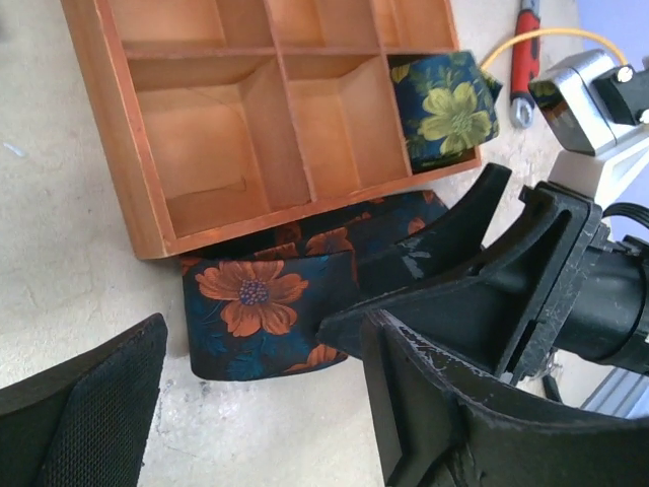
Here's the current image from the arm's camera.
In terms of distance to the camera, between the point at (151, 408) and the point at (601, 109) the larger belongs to the point at (601, 109).
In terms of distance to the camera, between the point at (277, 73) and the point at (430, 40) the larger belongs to the point at (430, 40).
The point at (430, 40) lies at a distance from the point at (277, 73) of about 16.9 cm.
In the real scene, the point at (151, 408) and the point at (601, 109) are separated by 21.2 cm, point to point.
